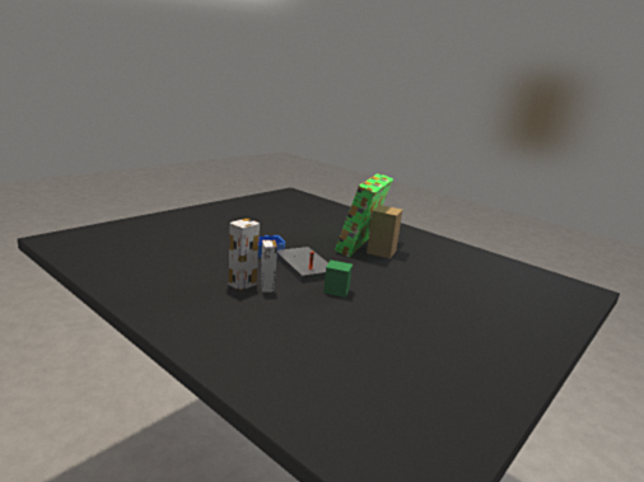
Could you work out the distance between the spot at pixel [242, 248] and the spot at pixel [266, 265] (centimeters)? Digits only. 6
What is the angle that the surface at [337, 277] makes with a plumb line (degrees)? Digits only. 0
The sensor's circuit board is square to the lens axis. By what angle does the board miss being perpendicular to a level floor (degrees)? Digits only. 21
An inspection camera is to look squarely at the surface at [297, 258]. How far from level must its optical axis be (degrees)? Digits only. 89
